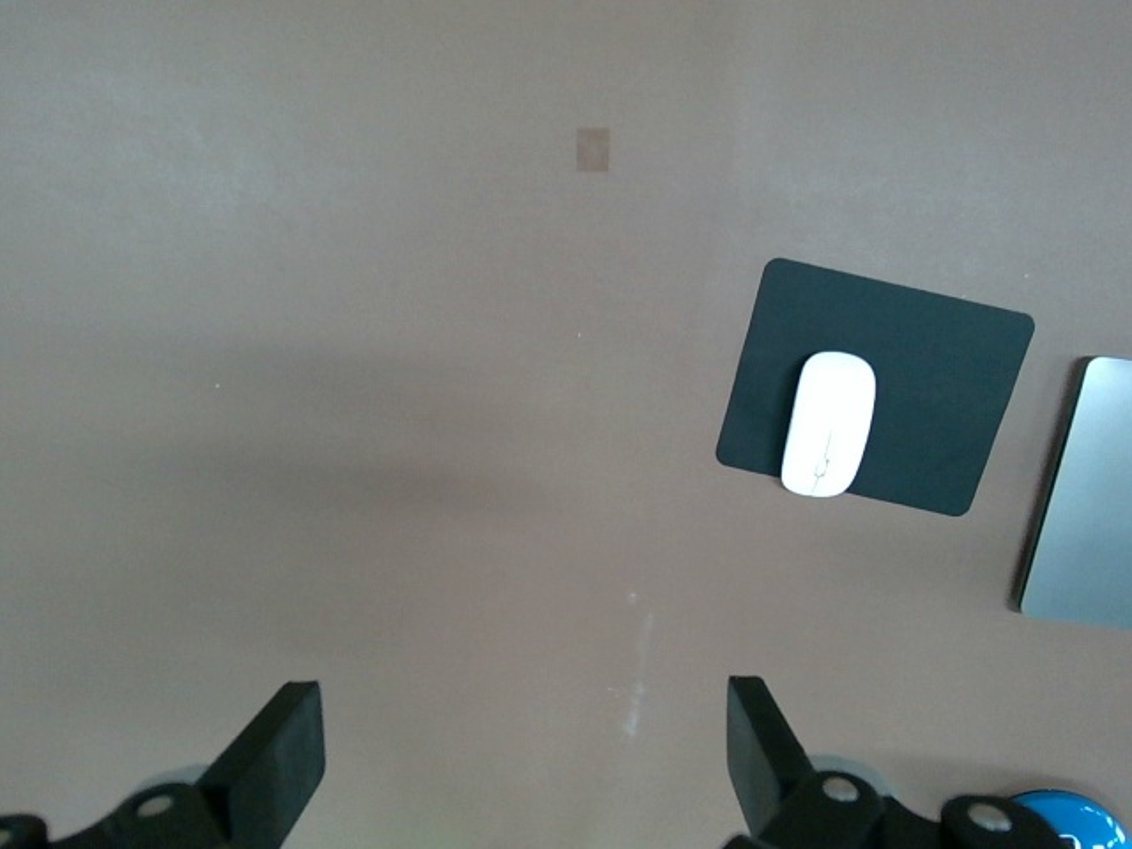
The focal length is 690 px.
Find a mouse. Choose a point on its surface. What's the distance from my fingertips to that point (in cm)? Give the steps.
Where the fingertips would meet: pixel (528, 691), depth ≈ 16.4 cm
Mouse: pixel (832, 420), depth ≈ 50.9 cm
Forward = object depth - fingertip depth = 50.9 - 16.4 = 34.5 cm
Right of the fingertips ≈ 20.4 cm
Down from the fingertips ≈ -7.1 cm
Distance = √(forward² + right² + down²) = √(34.5² + 20.4² + (-7.1)²) = 40.7 cm
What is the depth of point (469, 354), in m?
0.530
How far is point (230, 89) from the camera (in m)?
0.495
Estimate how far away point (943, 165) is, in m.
0.485
